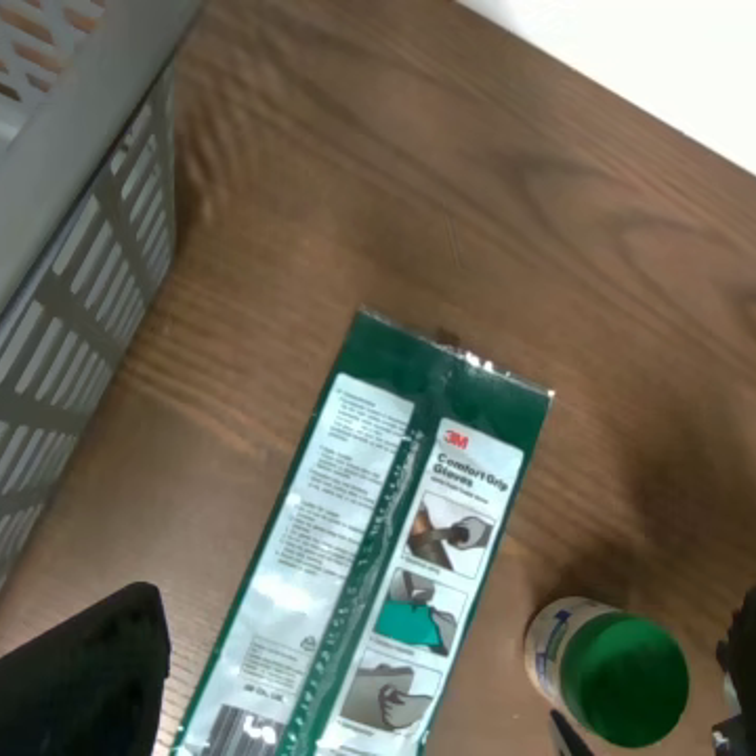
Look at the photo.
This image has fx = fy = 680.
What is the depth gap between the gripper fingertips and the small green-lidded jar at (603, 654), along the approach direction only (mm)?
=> The small green-lidded jar at (603, 654) is 188 millimetres ahead.
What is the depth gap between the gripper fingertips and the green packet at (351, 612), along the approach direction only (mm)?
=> The green packet at (351, 612) is 224 millimetres ahead.
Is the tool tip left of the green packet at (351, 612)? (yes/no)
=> no
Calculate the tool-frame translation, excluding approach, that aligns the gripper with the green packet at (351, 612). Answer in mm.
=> The in-plane displacement from the gripper axis to the green packet at (351, 612) amounts to 55 millimetres to the left and 222 millimetres down.
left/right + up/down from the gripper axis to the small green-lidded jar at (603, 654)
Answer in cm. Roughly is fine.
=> The alignment correction needed for the small green-lidded jar at (603, 654) in the tool frame is 8 centimetres to the right and 22 centimetres down.
